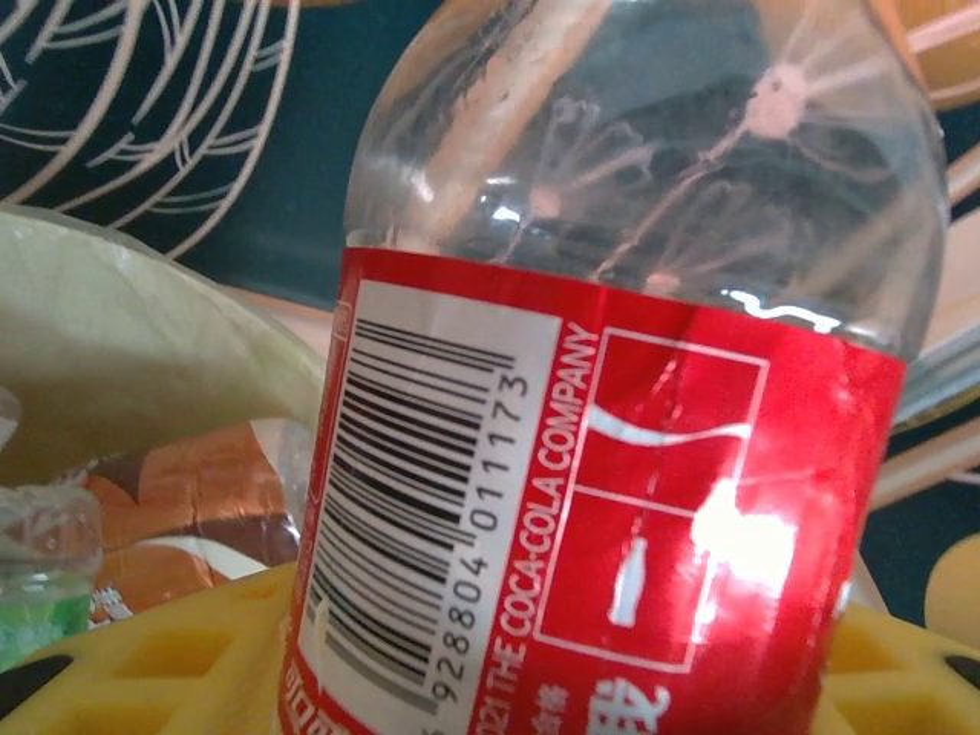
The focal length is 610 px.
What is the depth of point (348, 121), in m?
0.351
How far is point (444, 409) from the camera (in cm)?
5.6
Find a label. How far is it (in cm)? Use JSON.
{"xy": [590, 493], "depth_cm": 5.2}
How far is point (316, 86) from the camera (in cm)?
33.0
